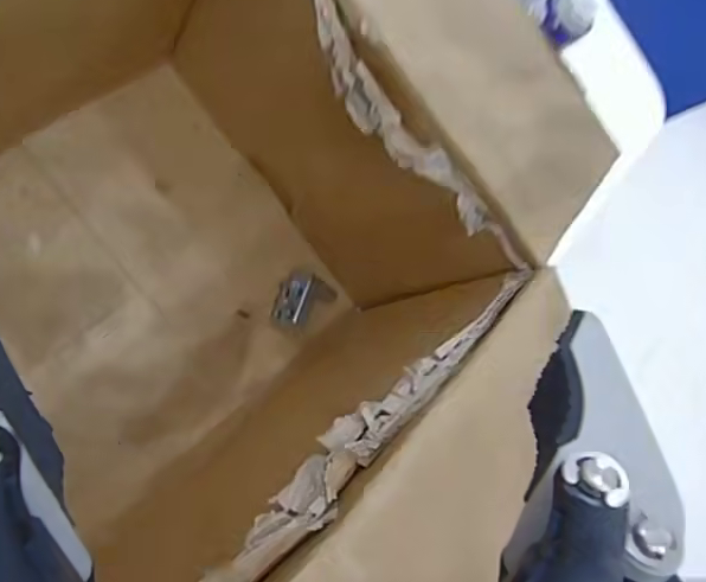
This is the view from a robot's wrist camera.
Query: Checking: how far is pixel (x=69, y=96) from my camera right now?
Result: 0.306 meters from the camera.
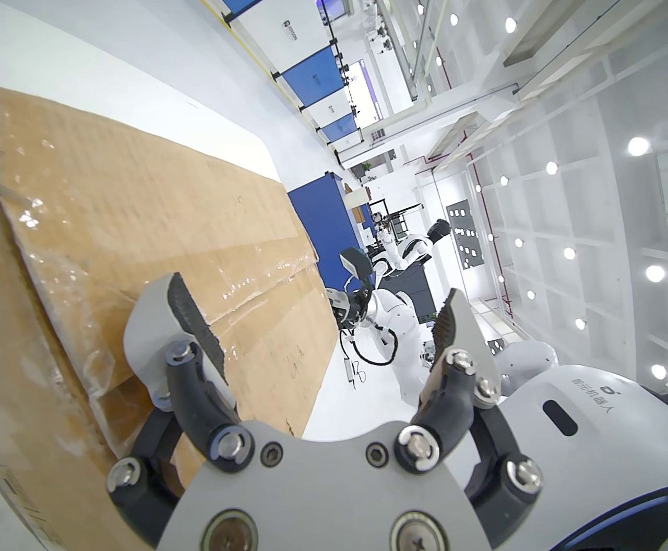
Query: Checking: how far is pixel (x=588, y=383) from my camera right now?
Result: 0.353 meters from the camera.
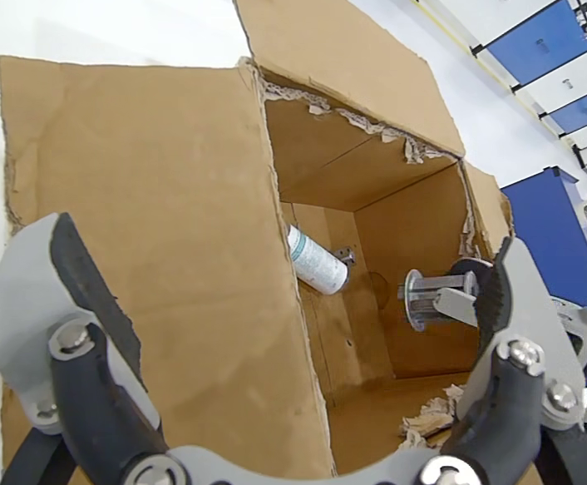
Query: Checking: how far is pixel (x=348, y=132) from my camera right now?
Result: 0.317 meters from the camera.
